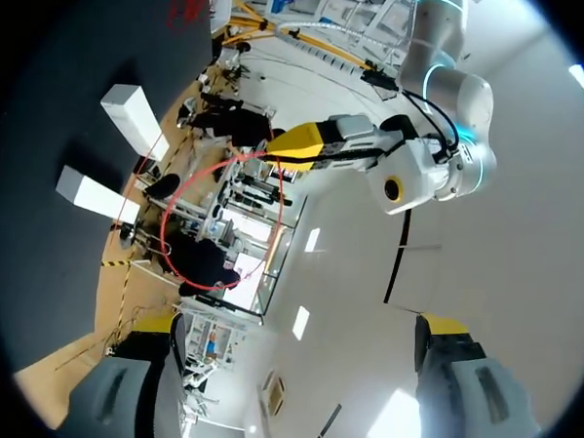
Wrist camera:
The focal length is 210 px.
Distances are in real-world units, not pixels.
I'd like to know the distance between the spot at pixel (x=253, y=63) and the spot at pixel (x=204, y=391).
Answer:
approx. 6.88 metres
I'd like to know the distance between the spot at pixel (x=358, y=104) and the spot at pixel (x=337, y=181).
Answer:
approx. 2.61 metres
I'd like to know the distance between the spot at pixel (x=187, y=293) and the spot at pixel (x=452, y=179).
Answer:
approx. 1.88 metres
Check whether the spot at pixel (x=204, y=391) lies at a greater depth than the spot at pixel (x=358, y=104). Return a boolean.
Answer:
true
